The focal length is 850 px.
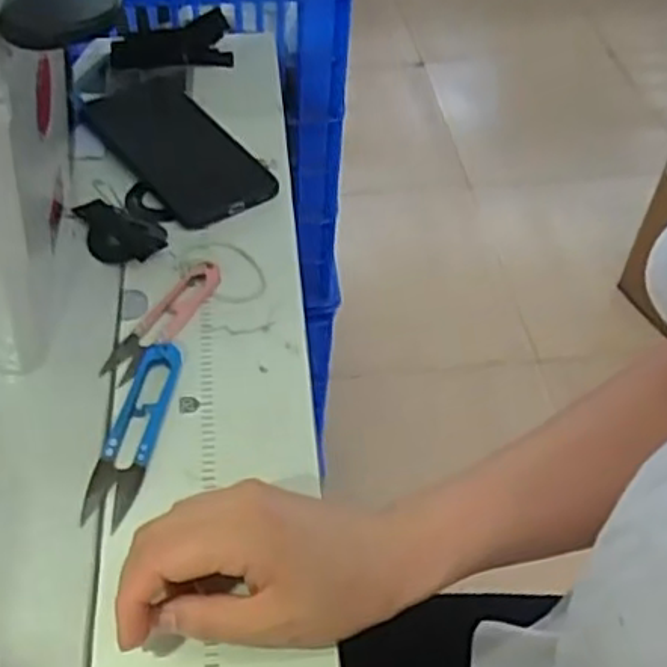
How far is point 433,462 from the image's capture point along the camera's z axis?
1.368 m

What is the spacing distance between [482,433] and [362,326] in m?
0.558

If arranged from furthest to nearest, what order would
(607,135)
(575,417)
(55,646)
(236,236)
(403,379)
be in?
(607,135) > (403,379) > (236,236) > (575,417) > (55,646)

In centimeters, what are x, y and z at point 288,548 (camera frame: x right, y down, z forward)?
(-1.8, 8.9, 34.8)

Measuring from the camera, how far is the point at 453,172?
186.3cm

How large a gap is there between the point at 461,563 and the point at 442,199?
1.496m

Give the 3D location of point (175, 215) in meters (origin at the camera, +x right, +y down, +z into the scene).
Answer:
(-0.106, -0.080, 0.575)

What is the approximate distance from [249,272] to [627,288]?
1.166 meters

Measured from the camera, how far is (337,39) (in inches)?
30.56

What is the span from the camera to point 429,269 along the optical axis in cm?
189.9

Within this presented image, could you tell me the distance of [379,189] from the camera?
178.2 centimetres

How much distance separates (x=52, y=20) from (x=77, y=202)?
242mm

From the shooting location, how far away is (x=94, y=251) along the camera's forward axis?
547 mm

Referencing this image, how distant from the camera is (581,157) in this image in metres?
1.968

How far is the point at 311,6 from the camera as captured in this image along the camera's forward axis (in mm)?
746

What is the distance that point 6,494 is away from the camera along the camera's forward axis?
0.423 meters

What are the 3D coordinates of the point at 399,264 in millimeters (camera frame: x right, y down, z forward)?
(141, -148, 1861)

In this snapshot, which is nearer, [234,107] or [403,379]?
[234,107]

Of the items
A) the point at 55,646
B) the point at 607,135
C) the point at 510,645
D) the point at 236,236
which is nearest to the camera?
the point at 55,646

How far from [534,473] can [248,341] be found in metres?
0.184

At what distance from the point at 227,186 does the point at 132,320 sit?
0.130m

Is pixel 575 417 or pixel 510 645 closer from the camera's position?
pixel 575 417

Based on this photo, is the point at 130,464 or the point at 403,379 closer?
the point at 130,464
